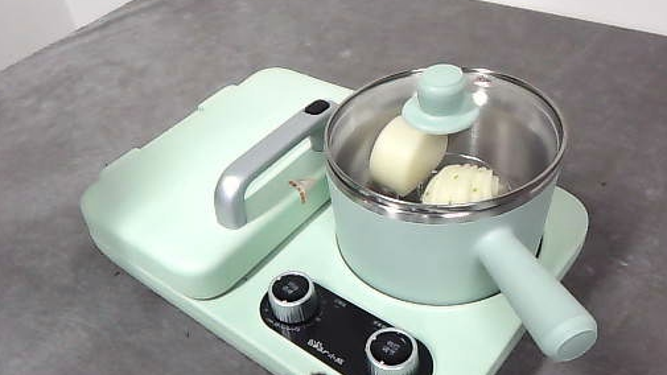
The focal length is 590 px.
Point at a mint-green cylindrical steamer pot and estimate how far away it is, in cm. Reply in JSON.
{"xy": [425, 254], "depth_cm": 37.4}
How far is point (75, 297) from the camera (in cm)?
54.0
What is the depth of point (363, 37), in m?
0.800
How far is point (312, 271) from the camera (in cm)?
44.9
